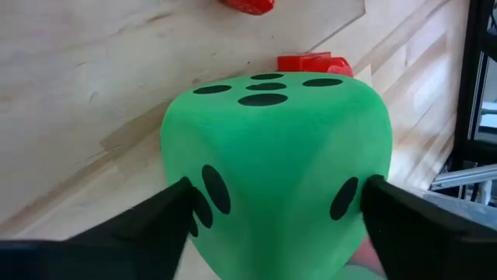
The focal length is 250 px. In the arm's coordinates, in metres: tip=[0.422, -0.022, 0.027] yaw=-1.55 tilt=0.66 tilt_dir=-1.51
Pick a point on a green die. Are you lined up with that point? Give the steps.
Green die: at (276, 137)
Where the gripper would land if lowered straight down: (274, 186)
Gap right in the image ~ -0.023 m
Gap up in the image ~ 0.033 m
Image right, in the arm's axes = (cos(yaw), sin(yaw)) = (cos(-1.55), sin(-1.55)) = (0.021, -1.000)
Image up, in the arm's axes = (-sin(yaw), cos(yaw)) = (1.000, 0.021)
Move = gap right * image right + gap up * image up = -0.023 * (0.021, -1.000) + 0.033 * (1.000, 0.021) = (0.033, 0.024) m
Target = tip + move = (0.422, -0.022) + (0.033, 0.024) = (0.455, 0.002) m
Length of the move = sqrt(0.033**2 + 0.024**2) = 0.041 m
Lined up (within 0.02 m)? 0.041 >= 0.02, so no
